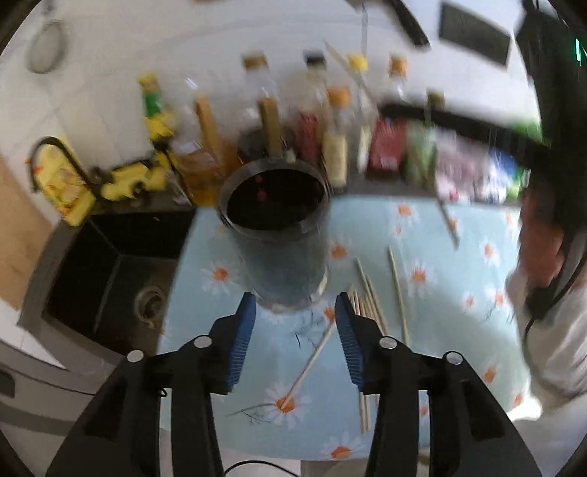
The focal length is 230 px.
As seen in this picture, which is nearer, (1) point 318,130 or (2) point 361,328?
(2) point 361,328

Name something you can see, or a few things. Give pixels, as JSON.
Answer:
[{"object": "dark cup", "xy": [274, 225]}]

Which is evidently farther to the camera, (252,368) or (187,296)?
(187,296)

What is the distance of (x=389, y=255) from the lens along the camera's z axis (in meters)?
0.352

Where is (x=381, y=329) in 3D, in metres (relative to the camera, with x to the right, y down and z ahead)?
(0.120, 0.123, 0.283)

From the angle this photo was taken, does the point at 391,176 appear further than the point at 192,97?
Yes

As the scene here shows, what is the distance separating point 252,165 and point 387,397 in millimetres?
241

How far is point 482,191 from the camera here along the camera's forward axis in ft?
1.267

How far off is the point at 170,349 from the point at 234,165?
323mm

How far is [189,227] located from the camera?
47.1cm

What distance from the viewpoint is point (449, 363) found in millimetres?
60

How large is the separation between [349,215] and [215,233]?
0.787 feet

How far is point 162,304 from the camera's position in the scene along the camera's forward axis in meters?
0.521

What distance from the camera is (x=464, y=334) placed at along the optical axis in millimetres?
259

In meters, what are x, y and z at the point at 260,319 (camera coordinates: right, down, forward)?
(-0.045, 0.111, 0.304)

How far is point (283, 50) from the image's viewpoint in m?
0.301

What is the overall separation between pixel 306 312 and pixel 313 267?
0.089m

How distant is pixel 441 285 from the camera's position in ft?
1.023
